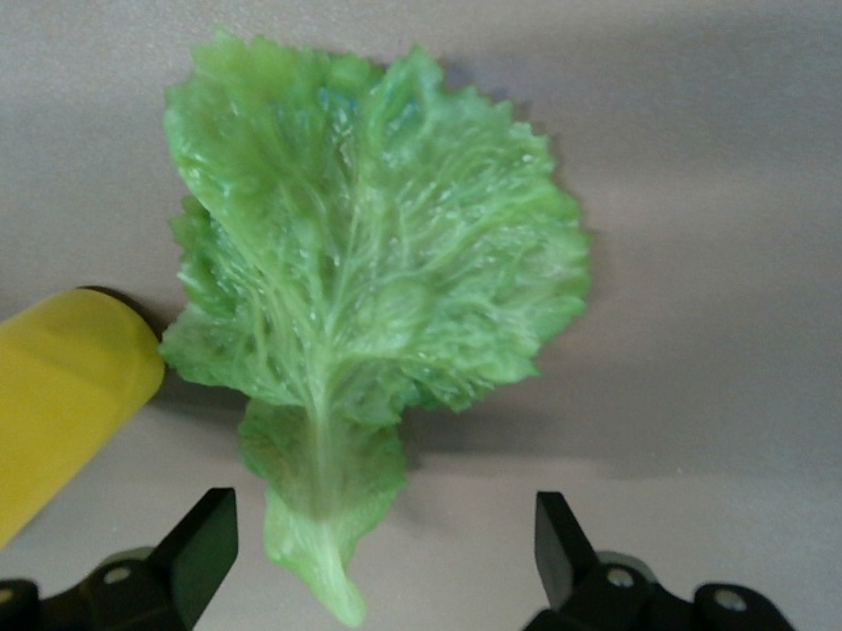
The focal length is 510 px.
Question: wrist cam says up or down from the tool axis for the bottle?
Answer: Up.

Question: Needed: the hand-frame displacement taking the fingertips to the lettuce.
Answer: 0 millimeters to the left; 83 millimeters up; 22 millimeters back.

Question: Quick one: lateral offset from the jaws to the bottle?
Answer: 90 millimeters to the left.

